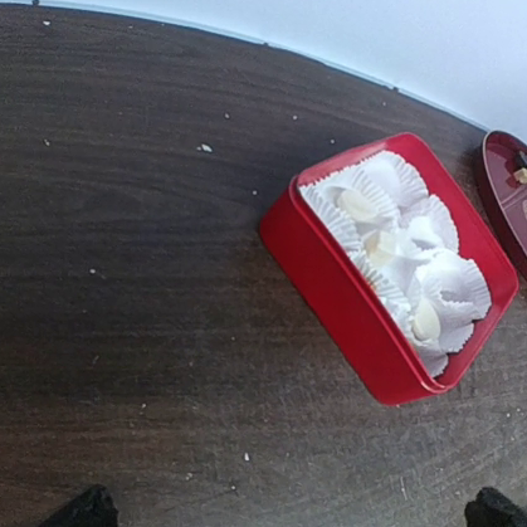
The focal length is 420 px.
1. Find the left/right offset of the box near (342,287) relative to the tips of the gripper.
3.3 cm to the right.
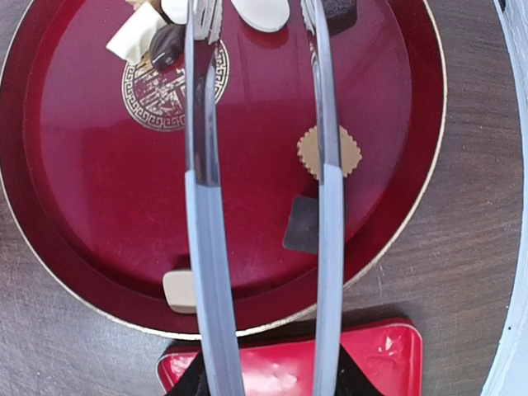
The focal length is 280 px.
2. Find the left/right offset of the flat red lid relative to the tips of the gripper.
8.0 cm to the right.
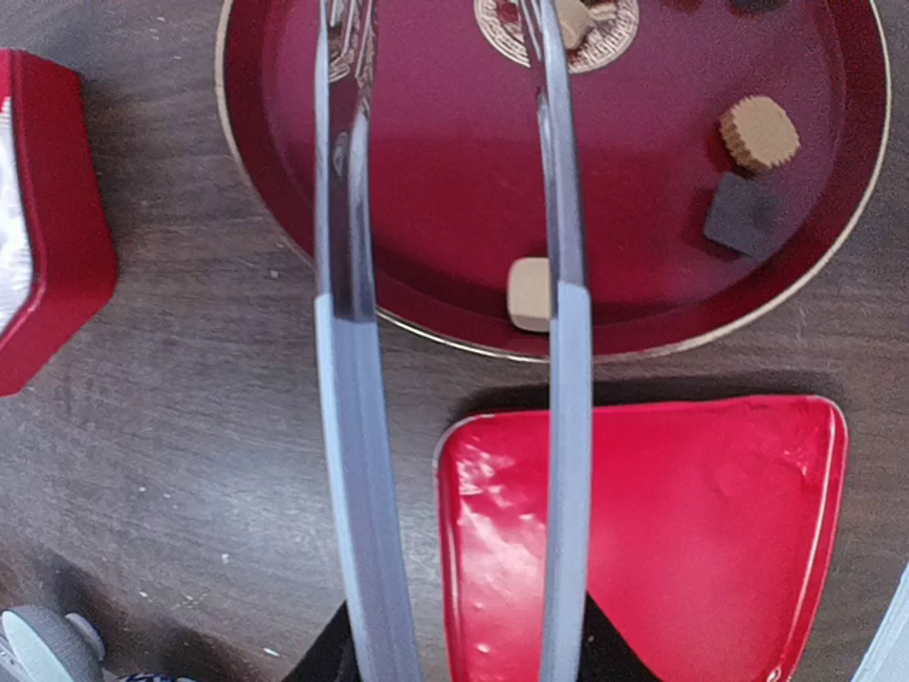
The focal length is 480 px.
3. Find the left/right offset of the round plate near (426,185) relative to the tips of the gripper.
1.6 cm to the left.
